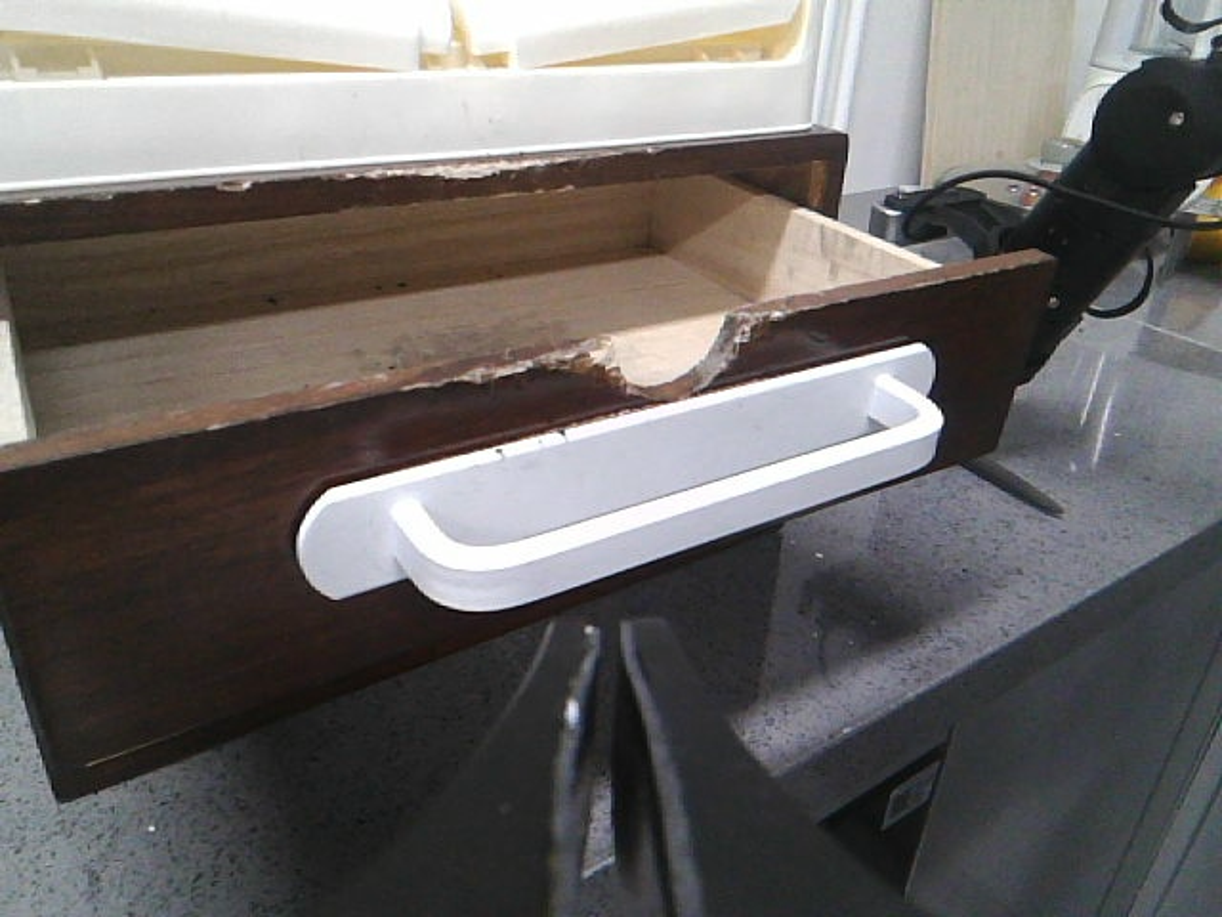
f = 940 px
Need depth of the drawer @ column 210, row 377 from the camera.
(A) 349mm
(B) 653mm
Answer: (A)
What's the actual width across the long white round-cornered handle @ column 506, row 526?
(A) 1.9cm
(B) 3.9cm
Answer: (B)
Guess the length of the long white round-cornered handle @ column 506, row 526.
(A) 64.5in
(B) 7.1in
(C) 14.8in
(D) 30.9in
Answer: (B)
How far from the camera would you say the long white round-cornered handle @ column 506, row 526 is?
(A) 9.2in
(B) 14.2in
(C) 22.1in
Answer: (A)
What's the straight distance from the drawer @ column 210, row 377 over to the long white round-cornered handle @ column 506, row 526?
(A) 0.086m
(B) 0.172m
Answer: (B)
